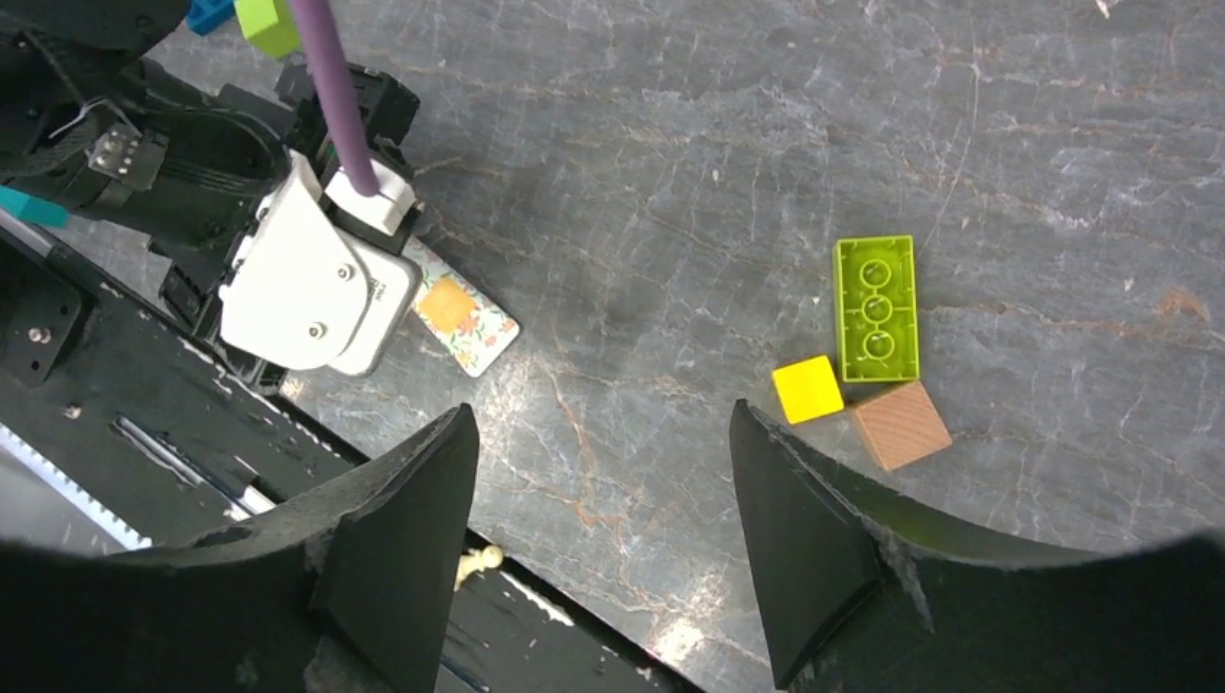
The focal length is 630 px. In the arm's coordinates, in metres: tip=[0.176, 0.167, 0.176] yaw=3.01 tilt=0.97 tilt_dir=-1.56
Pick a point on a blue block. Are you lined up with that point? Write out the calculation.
Blue block: at (28, 212)
Going straight down, the gripper lands at: (678, 404)
Error right in the image ≈ -0.399 m
Error up in the image ≈ 0.119 m
Image right, in the arm's axes = (cos(yaw), sin(yaw)) = (cos(3.01), sin(3.01)) = (-0.991, 0.131)
Image up, in the arm's axes = (-sin(yaw), cos(yaw)) = (-0.131, -0.991)
Move = error right × image right + error up × image up = -0.399 × (-0.991, 0.131) + 0.119 × (-0.131, -0.991) = (0.380, -0.170) m
Goal = tip + move = (0.176, 0.167) + (0.380, -0.170) = (0.556, -0.003) m
Distance to move = √(0.380² + (-0.170)²) = 0.416 m
Lined up (within 0.02 m)? 0.416 ≥ 0.02, so no
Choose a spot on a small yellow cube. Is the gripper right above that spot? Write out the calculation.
Small yellow cube: at (805, 383)
Going straight down, the gripper lands at: (678, 404)
Error right in the image ≈ 0.059 m
Error up in the image ≈ 0.010 m
Image right, in the arm's axes = (cos(yaw), sin(yaw)) = (cos(3.01), sin(3.01)) = (-0.991, 0.131)
Image up, in the arm's axes = (-sin(yaw), cos(yaw)) = (-0.131, -0.991)
Move = error right × image right + error up × image up = 0.059 × (-0.991, 0.131) + 0.010 × (-0.131, -0.991) = (-0.060, -0.002) m
Goal = tip + move = (0.176, 0.167) + (-0.060, -0.002) = (0.116, 0.165) m
Distance to move = √((-0.060)² + (-0.002)²) = 0.060 m
Lined up (within 0.02 m)? 0.060 ≥ 0.02, so no
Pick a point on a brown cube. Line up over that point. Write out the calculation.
Brown cube: at (899, 425)
Going straight down, the gripper lands at: (678, 404)
Error right in the image ≈ 0.097 m
Error up in the image ≈ -0.008 m
Image right, in the arm's axes = (cos(yaw), sin(yaw)) = (cos(3.01), sin(3.01)) = (-0.991, 0.131)
Image up, in the arm's axes = (-sin(yaw), cos(yaw)) = (-0.131, -0.991)
Move = error right × image right + error up × image up = 0.097 × (-0.991, 0.131) + (-0.008) × (-0.131, -0.991) = (-0.095, 0.021) m
Goal = tip + move = (0.176, 0.167) + (-0.095, 0.021) = (0.081, 0.188) m
Distance to move = √((-0.095)² + 0.021²) = 0.097 m
Lined up before the move (within 0.02 m)? 0.097 ≥ 0.02, so no
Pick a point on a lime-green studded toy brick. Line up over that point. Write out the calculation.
Lime-green studded toy brick: at (278, 46)
Going straight down, the gripper lands at: (678, 404)
Error right in the image ≈ -0.230 m
Error up in the image ≈ 0.210 m
Image right, in the arm's axes = (cos(yaw), sin(yaw)) = (cos(3.01), sin(3.01)) = (-0.991, 0.131)
Image up, in the arm's axes = (-sin(yaw), cos(yaw)) = (-0.131, -0.991)
Move = error right × image right + error up × image up = -0.230 × (-0.991, 0.131) + 0.210 × (-0.131, -0.991) = (0.200, -0.238) m
Goal = tip + move = (0.176, 0.167) + (0.200, -0.238) = (0.376, -0.071) m
Distance to move = √(0.200² + (-0.238)²) = 0.311 m
Lined up before the move (within 0.02 m)? 0.311 ≥ 0.02, so no
